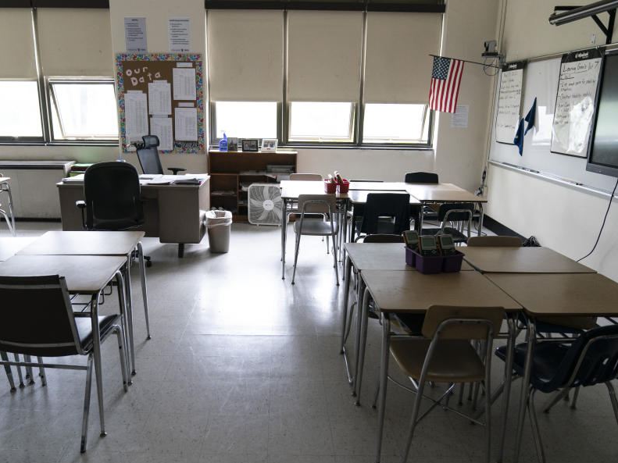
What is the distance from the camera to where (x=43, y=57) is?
7.04 meters

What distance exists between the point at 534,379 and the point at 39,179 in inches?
268

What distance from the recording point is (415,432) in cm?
269

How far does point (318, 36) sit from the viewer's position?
705 cm

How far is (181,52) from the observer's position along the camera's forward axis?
6.85 meters

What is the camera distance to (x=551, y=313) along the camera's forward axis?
2.34 metres

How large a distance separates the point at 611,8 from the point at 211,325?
3771 millimetres

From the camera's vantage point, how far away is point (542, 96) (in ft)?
18.7

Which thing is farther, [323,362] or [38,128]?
[38,128]

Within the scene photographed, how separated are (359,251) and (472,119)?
4751 millimetres

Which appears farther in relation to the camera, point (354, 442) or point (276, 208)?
point (276, 208)

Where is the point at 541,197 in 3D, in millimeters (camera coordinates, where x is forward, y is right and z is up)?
(5730, 2598, 375)

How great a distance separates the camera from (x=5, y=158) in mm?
7205

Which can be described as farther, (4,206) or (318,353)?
(4,206)

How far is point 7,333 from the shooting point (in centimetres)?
232

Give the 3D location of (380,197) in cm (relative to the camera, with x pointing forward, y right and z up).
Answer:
(457, 65, 30)

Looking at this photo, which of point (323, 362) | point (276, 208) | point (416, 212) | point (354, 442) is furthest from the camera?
point (276, 208)

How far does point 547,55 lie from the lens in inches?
220

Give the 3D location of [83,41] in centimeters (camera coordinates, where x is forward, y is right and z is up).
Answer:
(700, -322, 270)

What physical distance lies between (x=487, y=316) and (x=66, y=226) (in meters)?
4.53

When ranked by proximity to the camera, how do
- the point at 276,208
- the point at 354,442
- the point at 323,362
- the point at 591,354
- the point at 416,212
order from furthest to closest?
the point at 276,208, the point at 416,212, the point at 323,362, the point at 354,442, the point at 591,354

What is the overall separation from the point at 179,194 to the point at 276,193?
1819 mm

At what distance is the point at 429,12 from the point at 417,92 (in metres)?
1.07
